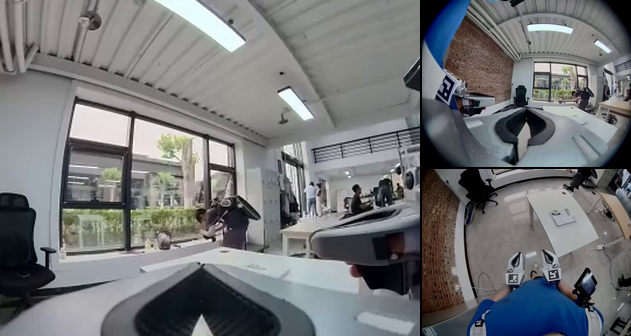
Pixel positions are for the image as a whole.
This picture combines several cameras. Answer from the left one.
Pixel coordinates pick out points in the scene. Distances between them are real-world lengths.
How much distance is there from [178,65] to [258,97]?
5.006ft

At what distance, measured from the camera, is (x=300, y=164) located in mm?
5364

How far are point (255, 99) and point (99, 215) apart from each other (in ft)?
10.496

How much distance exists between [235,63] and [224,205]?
1936 millimetres

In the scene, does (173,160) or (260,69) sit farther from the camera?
(173,160)

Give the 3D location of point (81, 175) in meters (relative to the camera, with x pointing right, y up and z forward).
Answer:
(-1.731, -0.085, 2.044)

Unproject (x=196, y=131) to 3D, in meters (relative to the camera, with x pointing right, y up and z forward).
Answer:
(-0.281, 0.786, 3.695)

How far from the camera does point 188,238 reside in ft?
10.330

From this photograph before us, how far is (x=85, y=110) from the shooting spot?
2194 mm

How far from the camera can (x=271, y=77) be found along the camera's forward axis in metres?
2.484

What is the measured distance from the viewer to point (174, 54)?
1.980 m

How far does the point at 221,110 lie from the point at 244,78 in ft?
3.240

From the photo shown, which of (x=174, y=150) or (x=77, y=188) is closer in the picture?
(x=77, y=188)

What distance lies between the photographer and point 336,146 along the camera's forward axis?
4602 mm

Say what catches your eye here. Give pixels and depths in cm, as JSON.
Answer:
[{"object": "table", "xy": [210, 257], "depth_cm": 90.4}]

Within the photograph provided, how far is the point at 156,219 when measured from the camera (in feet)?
9.103

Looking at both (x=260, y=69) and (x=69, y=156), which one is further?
(x=260, y=69)

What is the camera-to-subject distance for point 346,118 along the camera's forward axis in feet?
11.965
